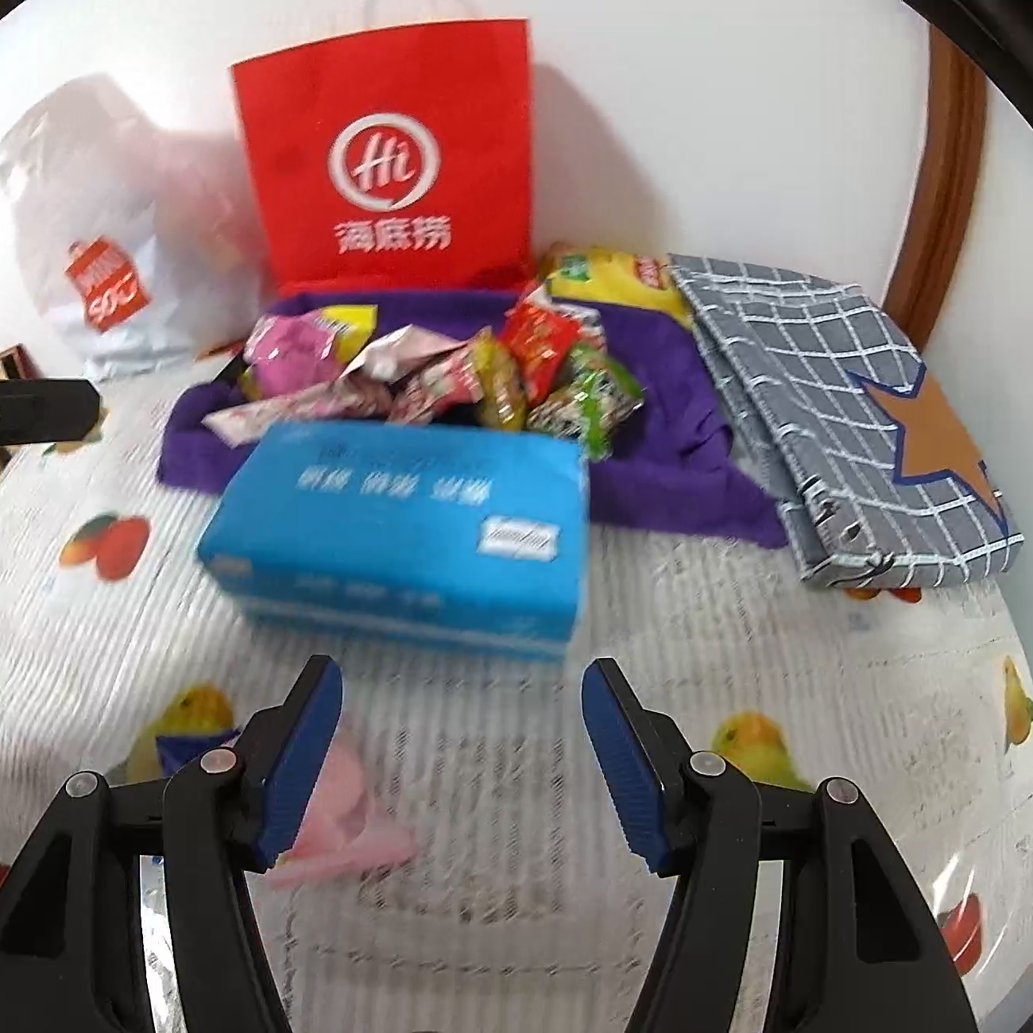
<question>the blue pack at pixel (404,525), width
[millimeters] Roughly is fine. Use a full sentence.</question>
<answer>The physical width of the blue pack at pixel (404,525) comes out to 93 millimeters.</answer>
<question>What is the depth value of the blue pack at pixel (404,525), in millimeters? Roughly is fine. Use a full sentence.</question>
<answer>The blue pack at pixel (404,525) sits 180 millimeters from the camera.</answer>
